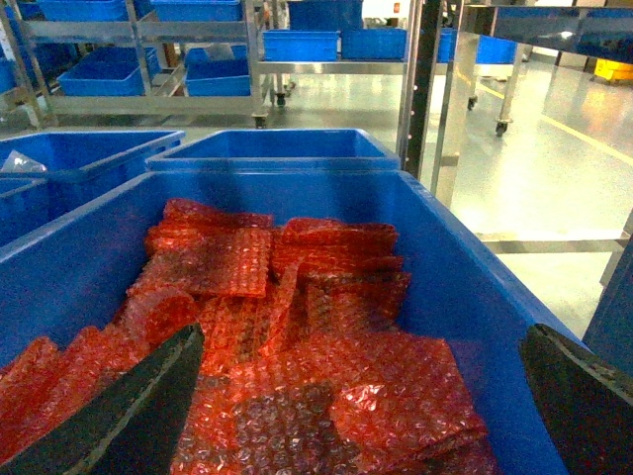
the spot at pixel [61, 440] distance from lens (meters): 0.06
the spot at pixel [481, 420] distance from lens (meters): 0.23
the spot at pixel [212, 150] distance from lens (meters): 0.82
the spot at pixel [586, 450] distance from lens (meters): 0.08
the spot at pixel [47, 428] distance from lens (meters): 0.20
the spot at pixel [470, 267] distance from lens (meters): 0.27
